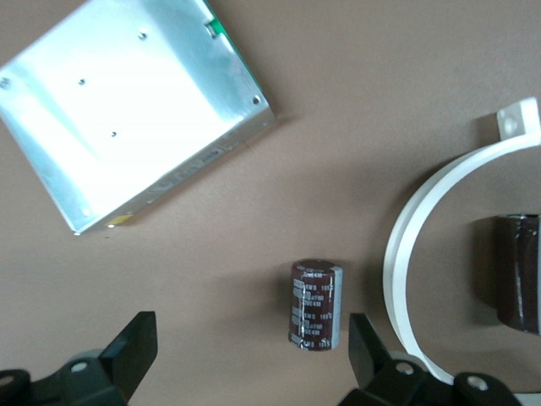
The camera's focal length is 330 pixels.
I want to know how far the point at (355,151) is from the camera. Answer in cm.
20.1
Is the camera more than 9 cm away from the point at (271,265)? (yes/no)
yes
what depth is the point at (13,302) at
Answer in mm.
232
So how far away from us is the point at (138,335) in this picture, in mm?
131
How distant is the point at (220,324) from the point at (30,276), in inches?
5.5
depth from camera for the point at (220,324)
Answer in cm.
21.8
